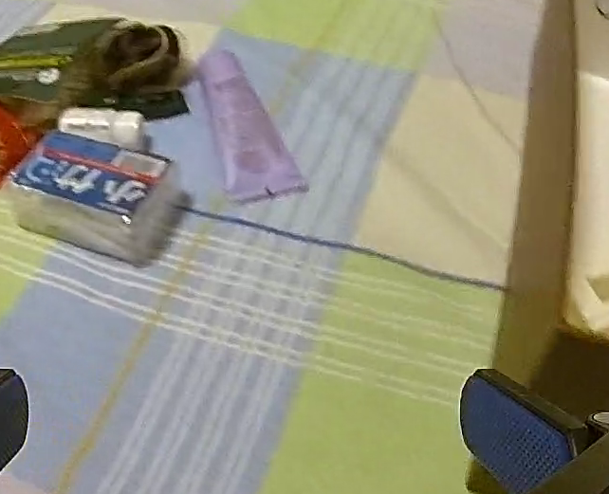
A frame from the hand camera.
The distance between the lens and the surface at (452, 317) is 34.3 centimeters.
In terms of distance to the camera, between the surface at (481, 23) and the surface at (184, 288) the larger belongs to the surface at (481, 23).
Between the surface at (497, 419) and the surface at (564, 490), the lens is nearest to the surface at (564, 490).
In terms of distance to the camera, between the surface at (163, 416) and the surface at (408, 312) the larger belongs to the surface at (408, 312).
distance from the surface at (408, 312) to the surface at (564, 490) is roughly 27.1 centimeters
